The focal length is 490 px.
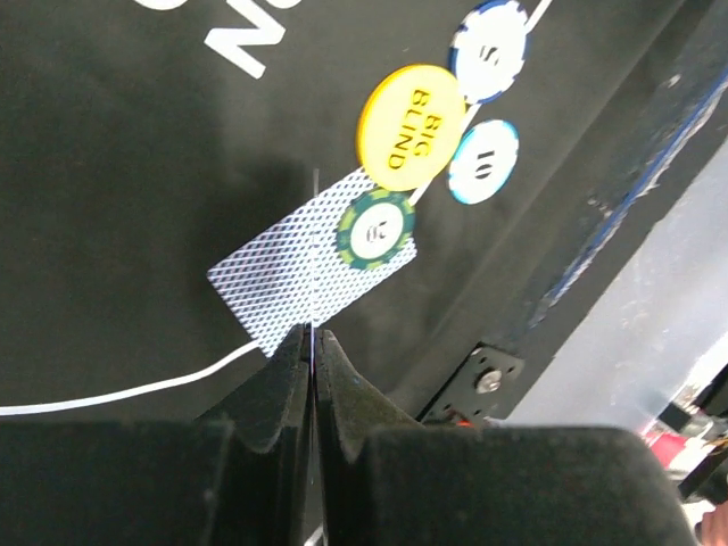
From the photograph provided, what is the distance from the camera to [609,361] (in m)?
0.467

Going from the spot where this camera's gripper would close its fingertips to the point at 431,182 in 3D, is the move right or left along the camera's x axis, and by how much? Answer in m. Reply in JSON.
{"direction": "right", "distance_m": 0.046}

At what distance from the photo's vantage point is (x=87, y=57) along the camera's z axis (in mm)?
130

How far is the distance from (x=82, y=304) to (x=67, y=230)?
29mm

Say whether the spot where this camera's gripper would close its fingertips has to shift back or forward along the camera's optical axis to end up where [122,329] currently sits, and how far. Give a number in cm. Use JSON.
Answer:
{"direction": "forward", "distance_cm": 3.0}

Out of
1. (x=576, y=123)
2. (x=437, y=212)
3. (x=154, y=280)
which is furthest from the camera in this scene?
(x=576, y=123)

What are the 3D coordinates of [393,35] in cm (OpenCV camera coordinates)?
(1.0, -8.6, 18.0)

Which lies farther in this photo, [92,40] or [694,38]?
[694,38]

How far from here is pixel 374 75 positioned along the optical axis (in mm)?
184

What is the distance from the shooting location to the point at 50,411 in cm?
17.8

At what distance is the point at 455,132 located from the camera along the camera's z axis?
0.217 metres

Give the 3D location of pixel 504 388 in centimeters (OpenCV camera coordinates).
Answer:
(10.5, 8.7, 37.9)

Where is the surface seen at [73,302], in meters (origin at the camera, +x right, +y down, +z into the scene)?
(-0.101, 0.010, 0.162)

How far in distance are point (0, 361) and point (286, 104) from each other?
0.438 ft

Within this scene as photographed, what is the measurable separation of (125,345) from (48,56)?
0.342ft

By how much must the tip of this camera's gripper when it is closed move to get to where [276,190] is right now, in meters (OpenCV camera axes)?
(-0.017, -0.050, 0.037)

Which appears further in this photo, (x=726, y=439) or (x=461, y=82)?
(x=726, y=439)

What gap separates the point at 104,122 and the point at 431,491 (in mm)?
148

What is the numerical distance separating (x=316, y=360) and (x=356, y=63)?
11.6cm

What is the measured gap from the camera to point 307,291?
0.719 ft

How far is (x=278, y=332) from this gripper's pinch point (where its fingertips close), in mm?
78

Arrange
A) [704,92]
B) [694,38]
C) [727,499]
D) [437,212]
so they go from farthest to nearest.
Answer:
[727,499]
[704,92]
[694,38]
[437,212]

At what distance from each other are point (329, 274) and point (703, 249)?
14.99 inches

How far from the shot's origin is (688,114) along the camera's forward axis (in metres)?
0.320

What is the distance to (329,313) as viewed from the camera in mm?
234

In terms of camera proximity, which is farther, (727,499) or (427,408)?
(727,499)

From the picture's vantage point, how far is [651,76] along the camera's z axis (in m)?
0.280
